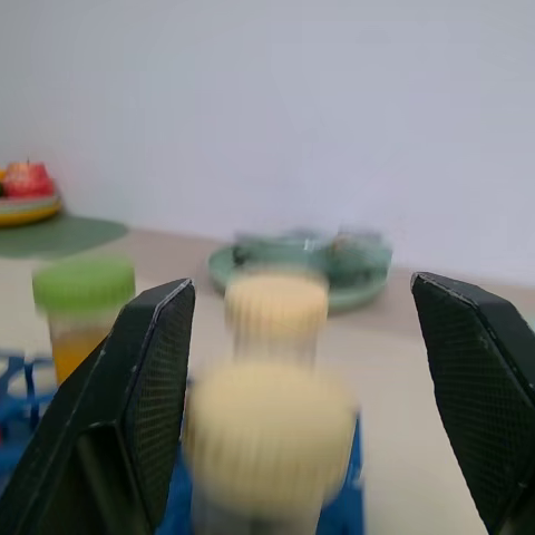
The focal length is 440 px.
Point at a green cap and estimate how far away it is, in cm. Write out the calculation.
Pixel: (99, 283)
Edge pixels: (33, 285), (134, 285)
Size in pixels = 134 − 33 = 101 px
Physical size ≈ 3.3 cm
Depth = focal length × physical size / size in pixels = 440 × 3.3 / 101 = 14.4 cm
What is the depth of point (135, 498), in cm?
6.3
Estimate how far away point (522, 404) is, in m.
0.060
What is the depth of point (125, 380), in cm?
6.2
